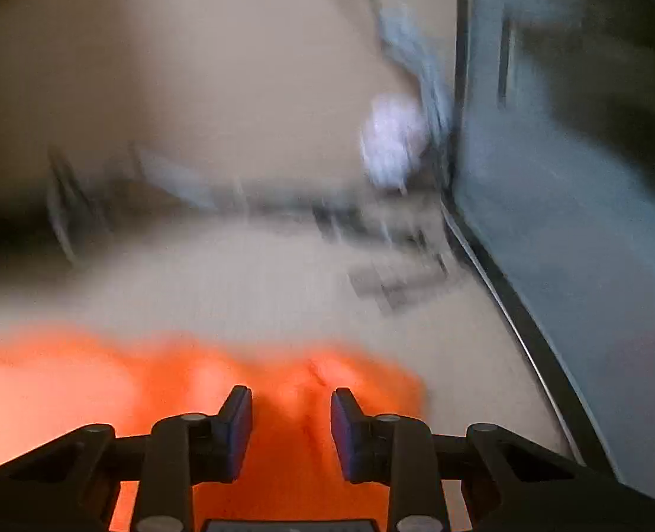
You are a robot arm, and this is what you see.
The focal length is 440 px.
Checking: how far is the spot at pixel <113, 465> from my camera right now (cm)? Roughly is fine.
8
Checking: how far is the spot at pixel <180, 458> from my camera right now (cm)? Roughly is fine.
8
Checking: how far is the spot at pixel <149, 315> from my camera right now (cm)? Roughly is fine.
35
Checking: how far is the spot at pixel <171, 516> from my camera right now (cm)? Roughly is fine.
6
